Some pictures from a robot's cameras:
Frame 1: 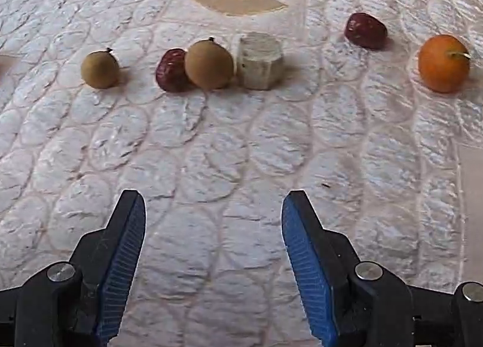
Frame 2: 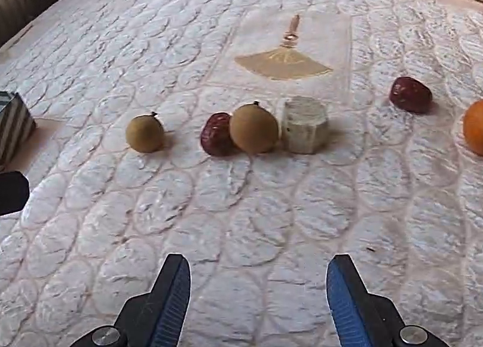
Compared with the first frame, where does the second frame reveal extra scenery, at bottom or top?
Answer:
top
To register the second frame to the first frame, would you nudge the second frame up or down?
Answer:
up
